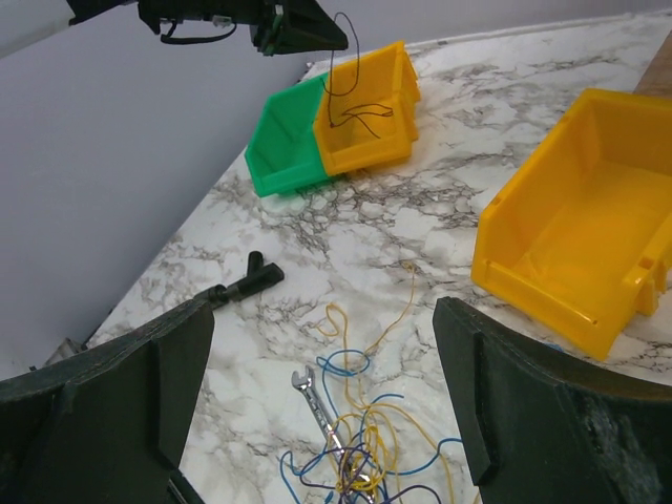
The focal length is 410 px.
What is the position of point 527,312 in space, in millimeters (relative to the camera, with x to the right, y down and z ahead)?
(149, 46, 323)

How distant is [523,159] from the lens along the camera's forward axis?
0.448m

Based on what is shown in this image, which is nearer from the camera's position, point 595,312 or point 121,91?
point 595,312

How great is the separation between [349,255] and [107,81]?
0.516 metres

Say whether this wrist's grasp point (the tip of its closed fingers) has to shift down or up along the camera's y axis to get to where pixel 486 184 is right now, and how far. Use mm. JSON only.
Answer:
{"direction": "up", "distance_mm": 97}

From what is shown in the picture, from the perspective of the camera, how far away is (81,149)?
66.5 centimetres

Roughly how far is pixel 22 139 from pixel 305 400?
0.578m

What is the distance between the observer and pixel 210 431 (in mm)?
445

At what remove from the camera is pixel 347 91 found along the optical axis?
634 millimetres

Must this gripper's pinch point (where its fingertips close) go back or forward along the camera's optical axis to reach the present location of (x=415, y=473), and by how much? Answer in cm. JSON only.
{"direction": "forward", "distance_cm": 17.2}

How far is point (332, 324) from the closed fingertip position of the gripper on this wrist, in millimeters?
303

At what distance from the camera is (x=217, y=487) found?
1.312 ft

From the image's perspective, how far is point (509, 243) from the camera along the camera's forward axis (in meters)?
0.354

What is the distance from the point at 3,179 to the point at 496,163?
68.9cm

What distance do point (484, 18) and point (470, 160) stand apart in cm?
28.6

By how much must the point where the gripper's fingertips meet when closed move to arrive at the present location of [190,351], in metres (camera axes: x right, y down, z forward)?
(-0.040, 0.010, -0.023)

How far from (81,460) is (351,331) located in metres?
0.363

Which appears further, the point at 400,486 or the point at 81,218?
the point at 81,218

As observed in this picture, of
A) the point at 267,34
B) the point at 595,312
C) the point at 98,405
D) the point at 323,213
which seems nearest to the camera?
the point at 98,405

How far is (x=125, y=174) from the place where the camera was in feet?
2.360

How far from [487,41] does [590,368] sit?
0.652m

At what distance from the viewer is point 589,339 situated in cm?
28.2

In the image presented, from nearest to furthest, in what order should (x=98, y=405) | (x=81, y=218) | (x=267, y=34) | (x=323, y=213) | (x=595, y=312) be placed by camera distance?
(x=98, y=405) < (x=595, y=312) < (x=267, y=34) < (x=323, y=213) < (x=81, y=218)

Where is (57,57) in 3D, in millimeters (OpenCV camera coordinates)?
(-427, -299, 618)

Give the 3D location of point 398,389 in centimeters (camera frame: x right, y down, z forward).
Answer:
(5.3, 12.0, 36.8)

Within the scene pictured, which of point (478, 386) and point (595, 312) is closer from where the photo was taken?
point (478, 386)

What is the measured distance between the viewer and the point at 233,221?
66.9 cm
